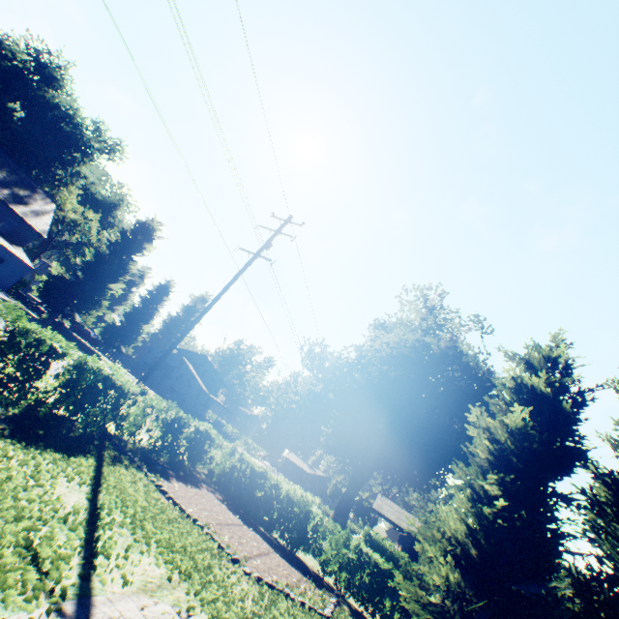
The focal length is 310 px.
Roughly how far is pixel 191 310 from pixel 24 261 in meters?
48.8

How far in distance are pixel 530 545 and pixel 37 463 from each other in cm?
1258

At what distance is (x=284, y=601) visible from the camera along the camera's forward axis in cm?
735

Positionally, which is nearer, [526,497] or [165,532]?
[165,532]

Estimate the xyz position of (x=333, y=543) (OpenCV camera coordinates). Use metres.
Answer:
(0.91, 9.01, 11.94)

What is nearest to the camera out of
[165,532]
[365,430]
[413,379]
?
[165,532]

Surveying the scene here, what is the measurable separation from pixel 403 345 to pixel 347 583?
649 inches

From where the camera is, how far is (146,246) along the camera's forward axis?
1426 inches

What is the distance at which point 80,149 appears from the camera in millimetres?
45656

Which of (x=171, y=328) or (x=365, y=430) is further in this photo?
(x=171, y=328)

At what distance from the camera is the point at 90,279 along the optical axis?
32750 mm

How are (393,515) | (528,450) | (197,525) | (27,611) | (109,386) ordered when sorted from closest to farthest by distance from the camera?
1. (27,611)
2. (197,525)
3. (109,386)
4. (528,450)
5. (393,515)

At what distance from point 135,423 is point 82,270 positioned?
30.2m

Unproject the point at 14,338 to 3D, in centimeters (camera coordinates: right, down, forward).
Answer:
(-610, 61, 639)

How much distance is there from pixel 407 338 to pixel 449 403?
6.58 m

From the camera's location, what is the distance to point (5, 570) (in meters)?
3.26

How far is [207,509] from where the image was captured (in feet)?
33.4

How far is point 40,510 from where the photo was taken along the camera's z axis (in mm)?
4527

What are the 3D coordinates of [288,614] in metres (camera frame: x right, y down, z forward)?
(-0.47, 6.87, 6.97)

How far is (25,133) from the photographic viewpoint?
38.8 meters

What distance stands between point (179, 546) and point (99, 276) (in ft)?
111

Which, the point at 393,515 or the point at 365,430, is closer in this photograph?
the point at 365,430

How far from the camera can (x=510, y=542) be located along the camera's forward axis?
8922 millimetres
